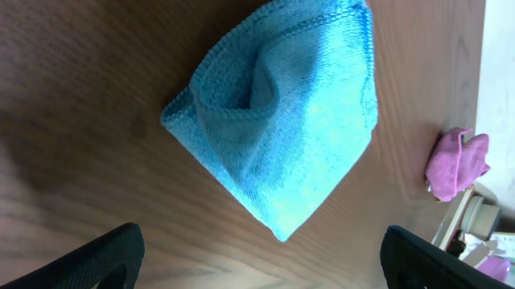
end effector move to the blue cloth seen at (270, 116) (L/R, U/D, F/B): Right: 0.6 centimeters, up: 3.2 centimeters and forward: 4.1 centimeters
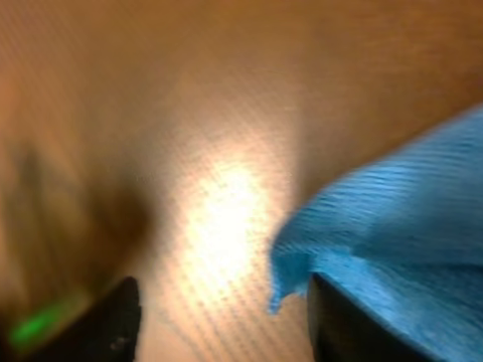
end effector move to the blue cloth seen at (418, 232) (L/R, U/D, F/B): Right: 6.2 centimeters, up: 1.5 centimeters and forward: 1.2 centimeters
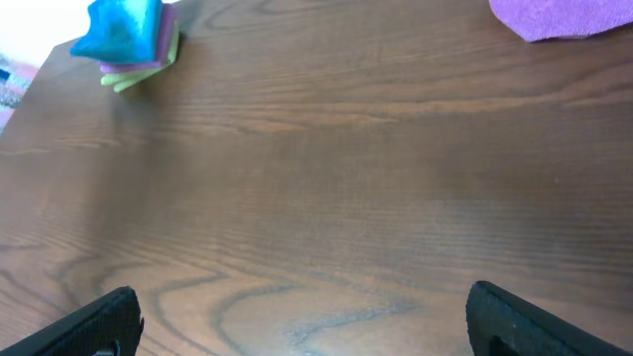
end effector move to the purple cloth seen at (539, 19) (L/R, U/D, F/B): Right: 21.8 centimeters, up: 8.3 centimeters and forward: 26.8 centimeters
